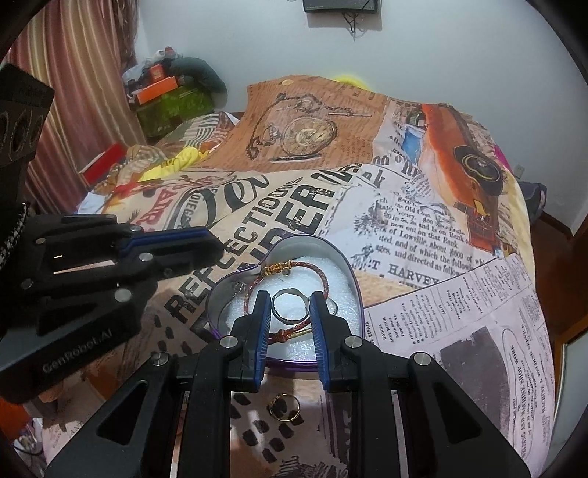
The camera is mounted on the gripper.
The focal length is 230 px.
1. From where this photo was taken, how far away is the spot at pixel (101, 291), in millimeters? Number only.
63
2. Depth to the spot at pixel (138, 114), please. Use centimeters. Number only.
122.3
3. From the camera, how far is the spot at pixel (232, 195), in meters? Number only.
0.289
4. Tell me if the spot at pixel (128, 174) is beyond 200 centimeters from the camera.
No
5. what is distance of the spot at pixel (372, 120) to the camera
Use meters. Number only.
0.432
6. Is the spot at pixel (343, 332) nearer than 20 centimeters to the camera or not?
Yes
